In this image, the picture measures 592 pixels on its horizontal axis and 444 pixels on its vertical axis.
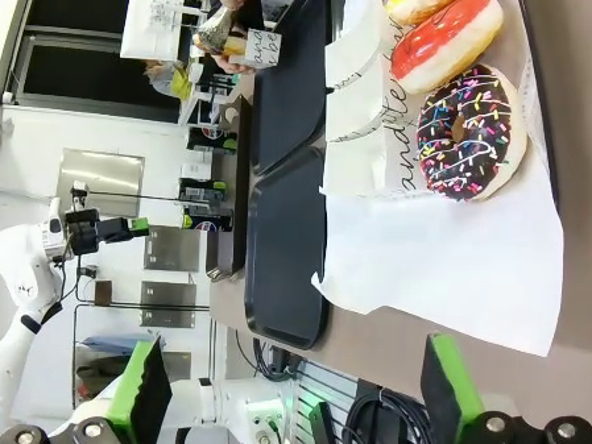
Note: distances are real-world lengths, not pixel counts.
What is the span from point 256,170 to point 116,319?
236.0cm

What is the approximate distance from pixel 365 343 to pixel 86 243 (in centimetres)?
64.9

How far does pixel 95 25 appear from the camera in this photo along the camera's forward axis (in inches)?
126.46

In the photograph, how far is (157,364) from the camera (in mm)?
133

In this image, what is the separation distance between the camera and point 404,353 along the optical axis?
421mm

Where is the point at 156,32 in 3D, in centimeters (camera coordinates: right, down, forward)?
(-66.5, -90.7, 209.2)

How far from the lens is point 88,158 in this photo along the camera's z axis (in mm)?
2924

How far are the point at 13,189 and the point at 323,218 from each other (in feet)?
9.32

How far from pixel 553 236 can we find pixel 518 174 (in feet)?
0.17

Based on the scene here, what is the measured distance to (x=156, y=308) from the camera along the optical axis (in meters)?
2.95

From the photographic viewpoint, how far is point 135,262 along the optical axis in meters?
2.95

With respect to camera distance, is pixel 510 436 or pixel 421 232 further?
pixel 421 232

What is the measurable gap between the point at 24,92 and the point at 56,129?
1.669 ft

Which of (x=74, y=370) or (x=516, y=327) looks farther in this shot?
(x=74, y=370)

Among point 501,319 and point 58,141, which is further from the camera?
point 58,141

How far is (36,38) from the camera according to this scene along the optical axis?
303.7 cm

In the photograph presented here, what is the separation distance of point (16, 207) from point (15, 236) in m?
2.23

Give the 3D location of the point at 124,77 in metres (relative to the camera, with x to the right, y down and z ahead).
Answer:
(-1.263, -1.069, 3.259)

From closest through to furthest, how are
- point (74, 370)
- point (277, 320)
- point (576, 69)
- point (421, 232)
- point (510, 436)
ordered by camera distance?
point (510, 436) < point (576, 69) < point (421, 232) < point (277, 320) < point (74, 370)

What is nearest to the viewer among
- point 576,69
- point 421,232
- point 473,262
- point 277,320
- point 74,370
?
point 576,69

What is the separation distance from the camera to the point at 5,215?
8.799 feet

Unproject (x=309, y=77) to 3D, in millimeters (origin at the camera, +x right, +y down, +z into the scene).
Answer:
(20, -215, 686)

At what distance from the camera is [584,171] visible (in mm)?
262
